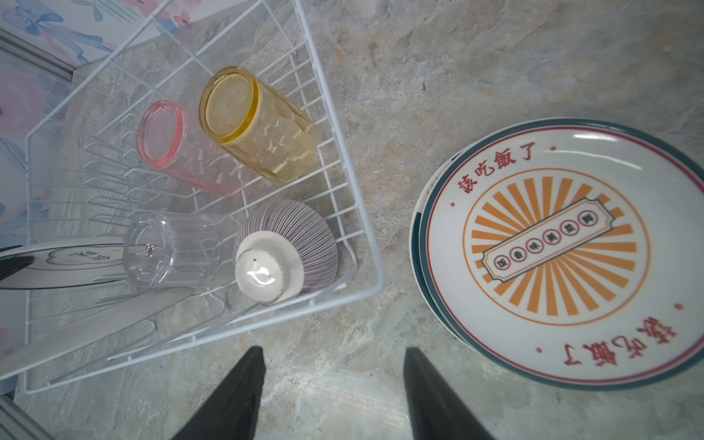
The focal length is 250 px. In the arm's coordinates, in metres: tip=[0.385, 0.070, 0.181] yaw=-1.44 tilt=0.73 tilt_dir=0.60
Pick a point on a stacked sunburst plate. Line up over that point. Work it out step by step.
Stacked sunburst plate: at (552, 244)
Where the gripper would land: (394, 300)
Gap right in the picture: about 0.122 m
Gap up in the picture: about 0.046 m
Picture right, in the arm's axes = (cos(yaw), sin(yaw)) = (cos(-1.44), sin(-1.44)) = (0.130, -0.991)
Picture up, in the arm's axes = (-sin(yaw), cos(yaw)) = (0.991, 0.130)
Move = gap right * picture right + gap up * picture up = 0.122 * (0.130, -0.991) + 0.046 * (0.991, 0.130) = (0.061, -0.115) m
Goal = tip + move = (0.385, 0.070) + (0.061, -0.115) = (0.446, -0.045) m
Distance to move = sqrt(0.061^2 + (-0.115)^2) = 0.130 m
Lined up before moving (within 0.02 m)? 0.130 >= 0.02, so no
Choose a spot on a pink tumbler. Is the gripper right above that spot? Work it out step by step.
Pink tumbler: at (179, 148)
Where the gripper would land: (394, 300)
Gap right in the picture: about -0.177 m
Gap up in the picture: about 0.137 m
Picture right, in the arm's axes = (cos(yaw), sin(yaw)) = (cos(-1.44), sin(-1.44)) = (0.130, -0.991)
Picture up, in the arm's axes = (-sin(yaw), cos(yaw)) = (0.991, 0.130)
Move = gap right * picture right + gap up * picture up = -0.177 * (0.130, -0.991) + 0.137 * (0.991, 0.130) = (0.113, 0.193) m
Goal = tip + move = (0.385, 0.070) + (0.113, 0.193) = (0.498, 0.263) m
Distance to move = sqrt(0.113^2 + 0.193^2) = 0.224 m
Lined up (within 0.02 m)? 0.224 >= 0.02, so no
